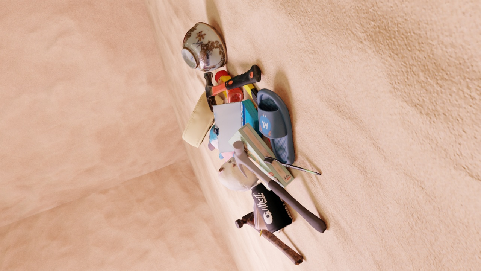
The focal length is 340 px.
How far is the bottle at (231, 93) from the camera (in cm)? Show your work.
Edge pixels: (220, 70), (238, 101)
Physical span parallel to the image plane ≈ 11.5 cm
Span in the image = √((238 − 220)² + (101 − 70)²) = 36 px
Distance = focal length × physical span / span in the image = 340 × 11.5 / 36 = 108.6 cm
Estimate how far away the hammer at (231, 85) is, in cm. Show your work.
Edge pixels: (205, 89), (260, 80)
Physical span parallel to the image plane ≈ 16.2 cm
Span in the image = √((260 − 205)² + (89 − 80)²) = 56 px
Distance = focal length × physical span / span in the image = 340 × 16.2 / 56 = 98.4 cm
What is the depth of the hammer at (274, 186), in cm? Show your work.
Edge pixels: (232, 143), (323, 232)
Physical span parallel to the image plane ≈ 32.5 cm
Span in the image = √((323 − 232)² + (232 − 143)²) = 127 px
Distance = focal length × physical span / span in the image = 340 × 32.5 / 127 = 87.0 cm
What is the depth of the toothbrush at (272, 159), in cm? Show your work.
Edge pixels: (263, 160), (320, 173)
Physical span parallel to the image plane ≈ 13.8 cm
Span in the image = √((320 − 263)² + (173 − 160)²) = 58 px
Distance = focal length × physical span / span in the image = 340 × 13.8 / 58 = 80.9 cm
